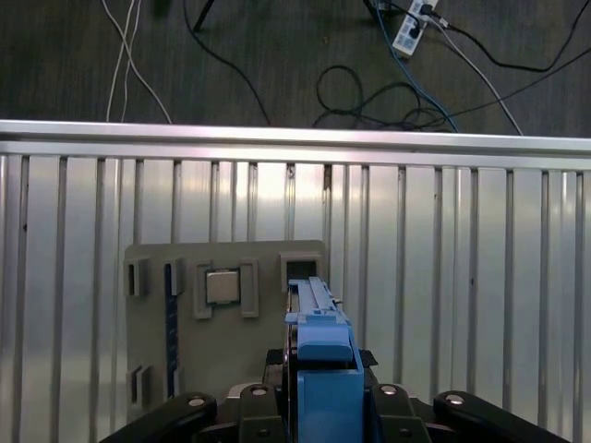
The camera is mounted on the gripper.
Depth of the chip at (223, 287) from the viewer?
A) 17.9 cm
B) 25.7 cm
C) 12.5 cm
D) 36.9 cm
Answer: D)
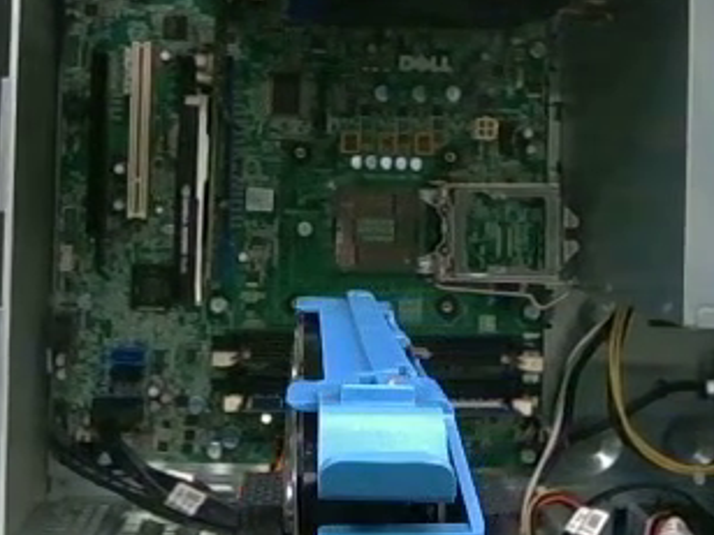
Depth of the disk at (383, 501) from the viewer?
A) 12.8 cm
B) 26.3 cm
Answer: A)
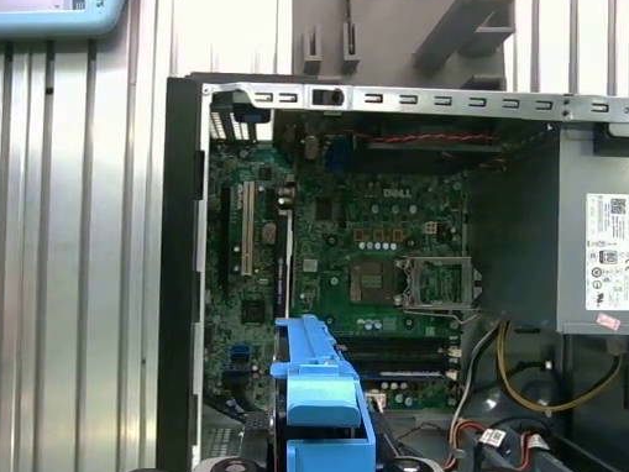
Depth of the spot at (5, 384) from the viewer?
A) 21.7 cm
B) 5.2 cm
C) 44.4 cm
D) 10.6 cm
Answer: C)
